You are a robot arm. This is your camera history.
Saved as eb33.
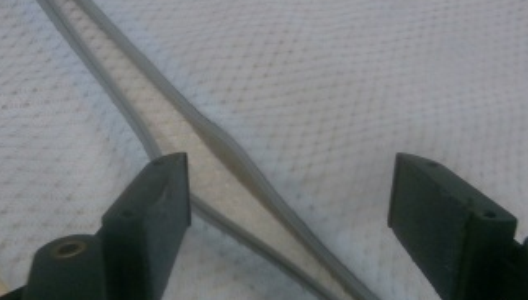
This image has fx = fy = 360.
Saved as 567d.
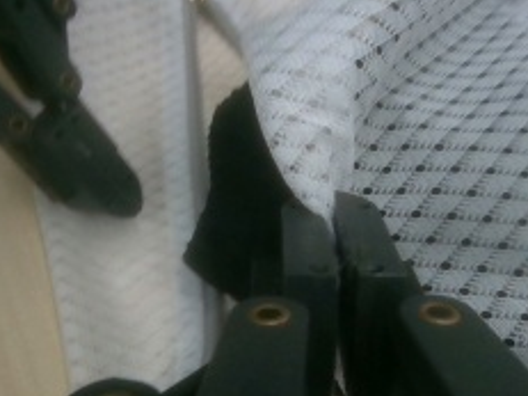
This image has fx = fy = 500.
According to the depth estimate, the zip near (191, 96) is 21 centimetres from the camera.
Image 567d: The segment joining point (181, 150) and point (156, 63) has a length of 4 centimetres.
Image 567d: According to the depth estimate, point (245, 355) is 6 centimetres from the camera.
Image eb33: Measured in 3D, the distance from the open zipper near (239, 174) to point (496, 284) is 10 centimetres.
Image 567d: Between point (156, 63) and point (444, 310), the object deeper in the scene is point (156, 63).
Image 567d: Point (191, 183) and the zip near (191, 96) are 4 centimetres apart.
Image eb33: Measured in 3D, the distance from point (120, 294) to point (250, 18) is 15 centimetres.
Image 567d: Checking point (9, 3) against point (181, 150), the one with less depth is point (9, 3).
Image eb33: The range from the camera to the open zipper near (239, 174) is 15 centimetres.
